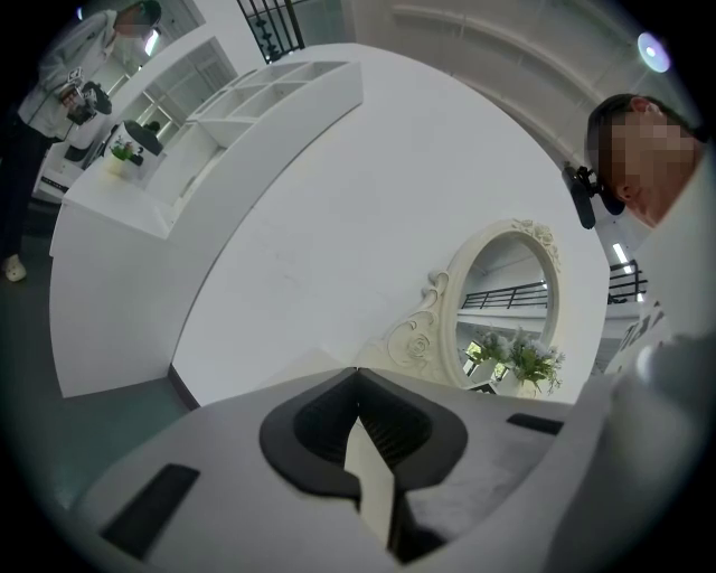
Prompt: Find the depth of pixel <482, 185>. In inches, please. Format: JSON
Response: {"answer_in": 21.5}

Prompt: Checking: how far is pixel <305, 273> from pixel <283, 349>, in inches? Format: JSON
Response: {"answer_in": 11.1}

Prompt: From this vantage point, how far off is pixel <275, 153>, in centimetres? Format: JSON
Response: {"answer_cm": 56.0}

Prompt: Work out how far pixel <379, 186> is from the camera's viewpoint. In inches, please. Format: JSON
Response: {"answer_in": 23.2}

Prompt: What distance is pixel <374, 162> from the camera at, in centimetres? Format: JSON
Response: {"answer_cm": 60.8}

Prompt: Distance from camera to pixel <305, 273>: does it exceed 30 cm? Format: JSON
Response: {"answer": true}

